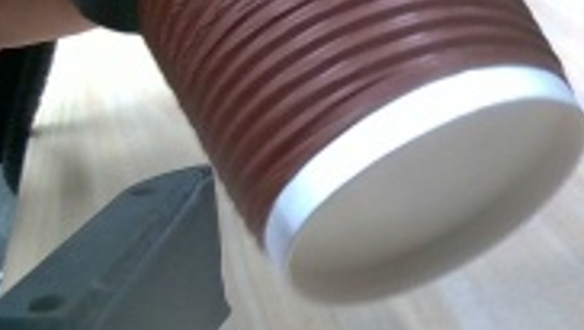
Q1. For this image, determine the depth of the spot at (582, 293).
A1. It's about 8.2 inches away.

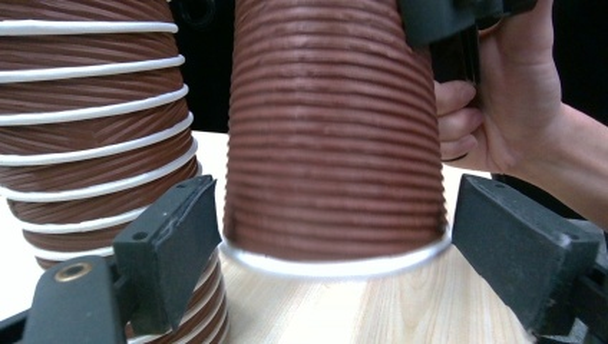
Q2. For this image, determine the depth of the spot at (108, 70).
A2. It's about 4.5 inches away.

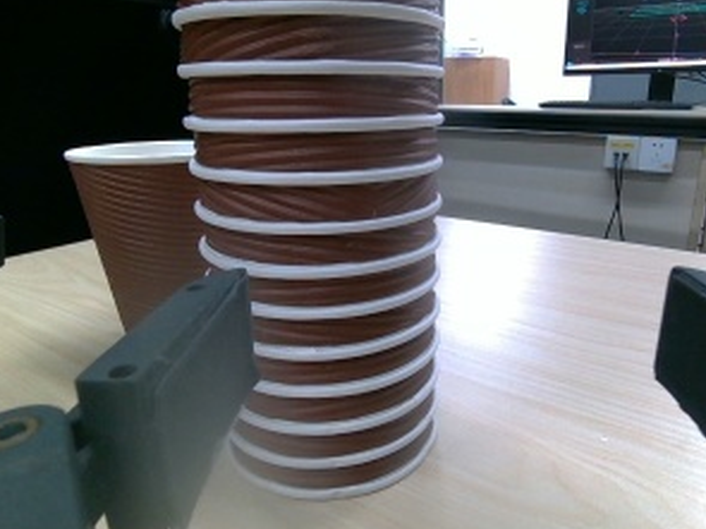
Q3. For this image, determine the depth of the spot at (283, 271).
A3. It's about 6.3 inches away.

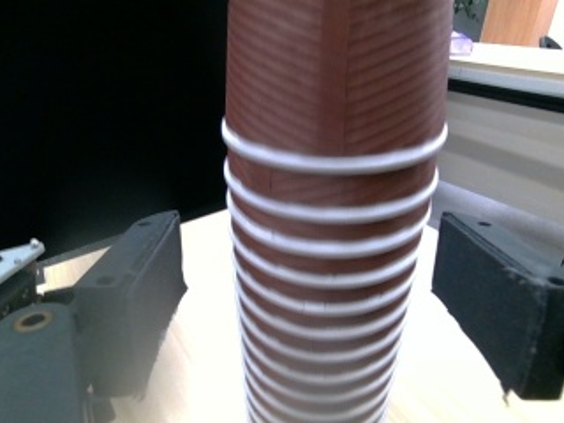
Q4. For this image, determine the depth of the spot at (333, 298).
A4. It's about 5.8 inches away.

